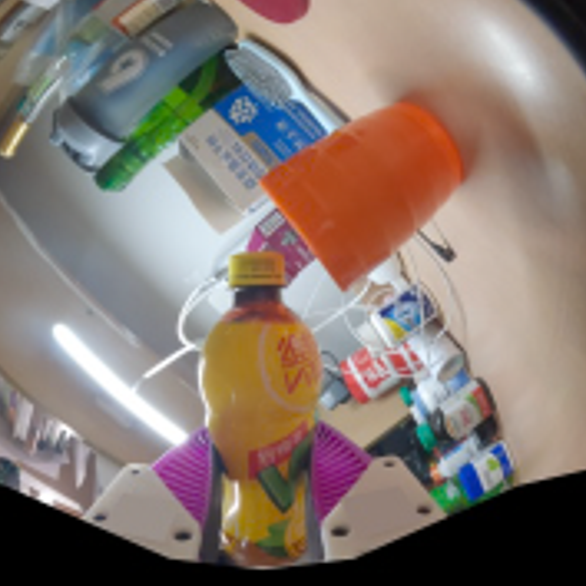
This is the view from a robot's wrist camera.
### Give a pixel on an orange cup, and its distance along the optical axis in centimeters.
[375, 183], 11.6 centimeters

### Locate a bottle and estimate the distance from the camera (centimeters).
[263, 408], 9.8 centimeters

